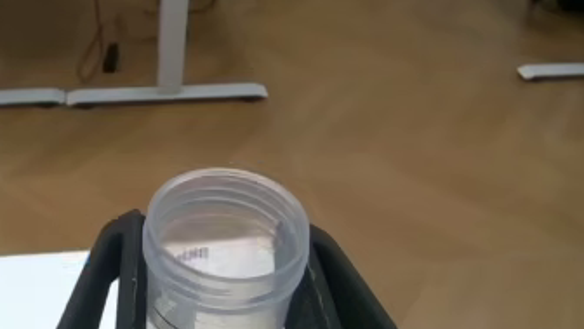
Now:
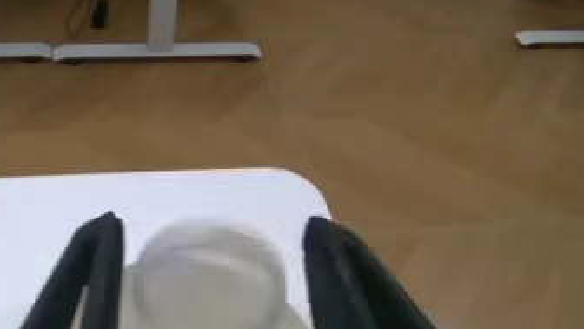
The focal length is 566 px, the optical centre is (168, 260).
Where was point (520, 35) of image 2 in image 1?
[522, 69]
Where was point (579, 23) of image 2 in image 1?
[581, 56]
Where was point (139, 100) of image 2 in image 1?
[150, 142]
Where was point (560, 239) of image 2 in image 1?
[568, 271]
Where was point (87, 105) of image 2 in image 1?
[100, 148]
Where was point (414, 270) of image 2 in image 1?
[423, 305]
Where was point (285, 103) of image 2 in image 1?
[292, 142]
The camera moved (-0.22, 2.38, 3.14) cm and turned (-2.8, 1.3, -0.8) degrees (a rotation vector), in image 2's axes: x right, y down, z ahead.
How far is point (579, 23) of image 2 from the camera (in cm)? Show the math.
Match in image 1: (581, 56)
Lens distortion: too large to triangulate
Estimated depth ~ 191.7 cm
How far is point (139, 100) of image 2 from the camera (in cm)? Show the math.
Match in image 1: (150, 142)
Lens distortion: small
Corrected for the turn = (150, 142) rotated by (2.8, -1.3, 0.8) degrees = (139, 112)
Parallax in y = 112 - 100 = 12 px
Pixels from centre = 112 - 260 = -148 px
Depth = (focal length * move down - pixels from centre * move ahead) / parallax = (566 * 2.38 - (-148) * 3.14) / 12 = (1347.08 - (-464.72)) / 12 = 1811.8 / 12 = 151.0 cm
